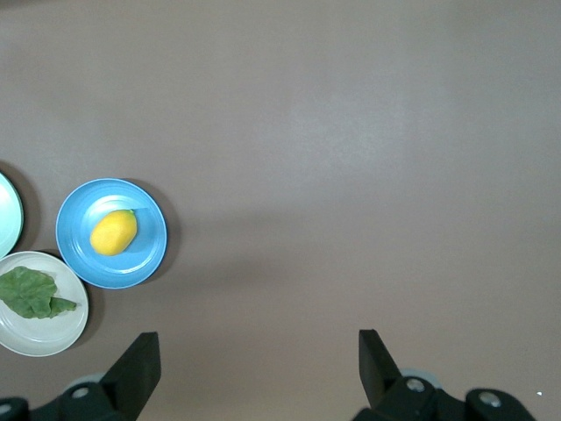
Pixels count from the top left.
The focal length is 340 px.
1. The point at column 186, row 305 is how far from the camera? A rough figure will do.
612 millimeters.
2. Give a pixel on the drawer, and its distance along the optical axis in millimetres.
Not in view.
